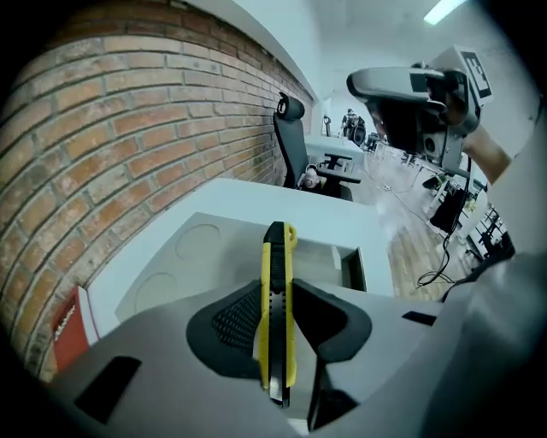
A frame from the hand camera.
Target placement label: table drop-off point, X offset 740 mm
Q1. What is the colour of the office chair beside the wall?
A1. The office chair is black.

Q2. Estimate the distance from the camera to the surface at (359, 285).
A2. around 15.7 centimeters

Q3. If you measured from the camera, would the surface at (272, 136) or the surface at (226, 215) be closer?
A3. the surface at (226, 215)

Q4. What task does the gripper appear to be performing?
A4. Holding a handheld tool above a table

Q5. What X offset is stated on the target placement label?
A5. 740 mm

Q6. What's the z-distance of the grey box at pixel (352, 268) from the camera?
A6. around 18.5 centimeters

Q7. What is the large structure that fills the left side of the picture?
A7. It is a brick wall.

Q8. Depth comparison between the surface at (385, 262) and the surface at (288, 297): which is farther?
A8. the surface at (385, 262)

